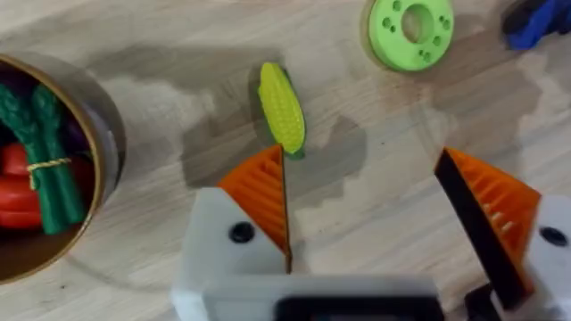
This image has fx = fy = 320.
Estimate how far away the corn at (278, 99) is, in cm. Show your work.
Actual size ~ 9.7 cm
Edge pixels: (266, 63), (298, 159)
Apparent size = sqrt((298 - 266)**2 + (159 - 63)**2) = 101 px
Distance from the camera = focal length * actual size / apparent size = 320 * 9.7 / 101 = 30.7 cm
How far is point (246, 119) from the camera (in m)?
0.324
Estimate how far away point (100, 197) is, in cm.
21.6
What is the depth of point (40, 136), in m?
0.221
